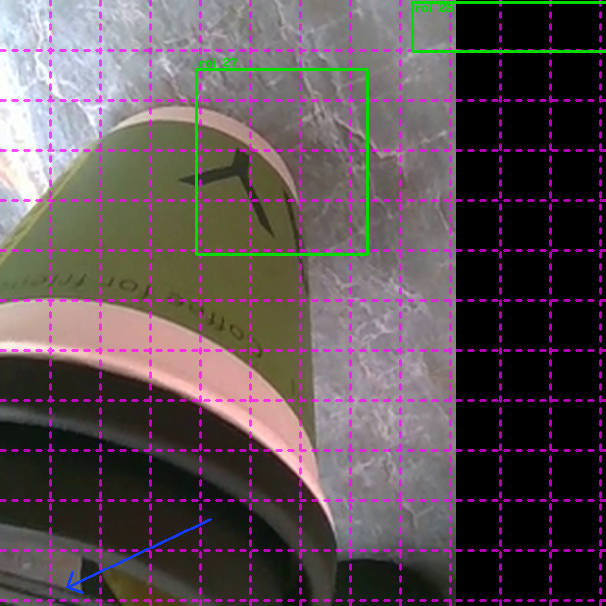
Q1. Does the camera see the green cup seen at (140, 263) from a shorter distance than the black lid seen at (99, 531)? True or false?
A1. false

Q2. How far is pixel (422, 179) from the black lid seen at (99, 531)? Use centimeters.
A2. I get 13.8 cm.

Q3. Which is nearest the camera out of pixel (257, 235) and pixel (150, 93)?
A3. Pretty sure it's pixel (257, 235).

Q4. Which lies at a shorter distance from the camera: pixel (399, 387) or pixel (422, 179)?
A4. pixel (422, 179)

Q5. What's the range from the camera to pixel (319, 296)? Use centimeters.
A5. Approximately 23.9 cm.

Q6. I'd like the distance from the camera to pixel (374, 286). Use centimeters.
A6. Looks like 23.4 cm.

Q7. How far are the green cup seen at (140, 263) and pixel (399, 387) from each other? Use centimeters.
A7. It comes to 14.2 cm.

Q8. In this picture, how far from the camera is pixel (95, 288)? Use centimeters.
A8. Looks like 12.9 cm.

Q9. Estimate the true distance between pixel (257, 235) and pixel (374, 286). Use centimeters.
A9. About 7.8 cm apart.

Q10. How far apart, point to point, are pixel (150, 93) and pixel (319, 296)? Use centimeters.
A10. ~7.6 cm

